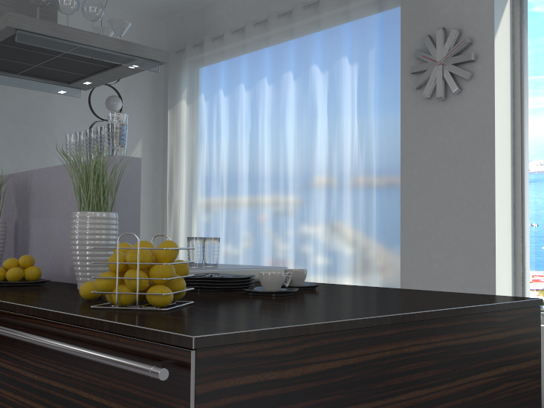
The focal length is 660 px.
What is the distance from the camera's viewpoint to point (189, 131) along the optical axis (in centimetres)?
691

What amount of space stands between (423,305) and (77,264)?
3.47ft

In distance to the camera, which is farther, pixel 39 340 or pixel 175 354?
pixel 39 340

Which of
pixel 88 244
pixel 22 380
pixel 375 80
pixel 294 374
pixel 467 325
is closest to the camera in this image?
pixel 294 374

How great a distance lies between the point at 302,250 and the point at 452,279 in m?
1.50

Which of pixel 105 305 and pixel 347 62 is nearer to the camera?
pixel 105 305

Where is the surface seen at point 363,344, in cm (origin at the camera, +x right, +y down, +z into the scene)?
(19, 30, 138)

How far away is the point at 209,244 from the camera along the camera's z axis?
2633 millimetres

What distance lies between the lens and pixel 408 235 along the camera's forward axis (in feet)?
15.7

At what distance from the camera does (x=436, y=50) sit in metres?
4.62

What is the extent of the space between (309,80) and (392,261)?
1788mm

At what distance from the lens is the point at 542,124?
4.39 meters

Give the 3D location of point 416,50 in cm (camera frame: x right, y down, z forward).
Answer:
(104, -110, 475)

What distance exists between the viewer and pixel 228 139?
642cm

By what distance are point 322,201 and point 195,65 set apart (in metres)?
2.38

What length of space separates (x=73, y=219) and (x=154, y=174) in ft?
17.6

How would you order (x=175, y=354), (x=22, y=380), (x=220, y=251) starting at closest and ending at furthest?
1. (x=175, y=354)
2. (x=22, y=380)
3. (x=220, y=251)

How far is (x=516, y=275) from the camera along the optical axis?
4.43 meters

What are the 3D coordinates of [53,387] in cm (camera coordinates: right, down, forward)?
(-48, 40, 144)

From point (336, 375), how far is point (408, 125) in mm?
3733

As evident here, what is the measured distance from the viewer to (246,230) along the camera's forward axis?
6.17m

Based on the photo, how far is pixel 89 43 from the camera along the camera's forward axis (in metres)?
3.44

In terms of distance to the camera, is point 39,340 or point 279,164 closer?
point 39,340
